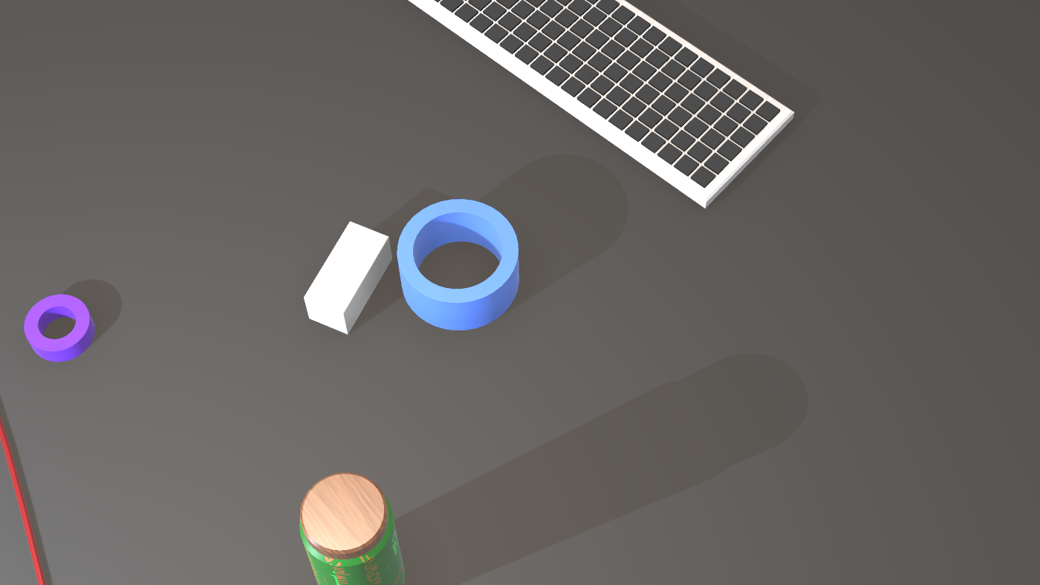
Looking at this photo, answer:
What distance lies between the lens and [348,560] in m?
1.154

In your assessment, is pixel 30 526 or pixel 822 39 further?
pixel 822 39

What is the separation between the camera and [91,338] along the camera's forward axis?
54.55 inches

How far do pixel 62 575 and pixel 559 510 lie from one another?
39.6cm

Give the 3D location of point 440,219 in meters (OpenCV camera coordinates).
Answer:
(-0.068, -0.063, 1.395)

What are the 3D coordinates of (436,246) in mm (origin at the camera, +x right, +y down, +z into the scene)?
(-73, -40, 1428)

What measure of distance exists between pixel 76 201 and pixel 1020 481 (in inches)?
33.42

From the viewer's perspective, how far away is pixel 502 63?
152.1cm

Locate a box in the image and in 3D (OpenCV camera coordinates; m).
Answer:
(348, 278), at (-0.144, -0.012, 1.371)

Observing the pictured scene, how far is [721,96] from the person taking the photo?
1.486m

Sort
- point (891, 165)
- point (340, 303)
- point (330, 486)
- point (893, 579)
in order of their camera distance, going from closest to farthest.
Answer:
1. point (330, 486)
2. point (893, 579)
3. point (340, 303)
4. point (891, 165)

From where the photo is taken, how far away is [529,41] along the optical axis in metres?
1.521

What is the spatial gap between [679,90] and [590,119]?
87mm

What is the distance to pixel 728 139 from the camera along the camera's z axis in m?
1.467

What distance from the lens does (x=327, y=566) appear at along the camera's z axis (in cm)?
116.1

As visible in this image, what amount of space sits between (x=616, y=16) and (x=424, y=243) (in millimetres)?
307

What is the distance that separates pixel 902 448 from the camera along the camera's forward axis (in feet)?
4.360

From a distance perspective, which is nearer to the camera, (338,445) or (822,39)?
(338,445)
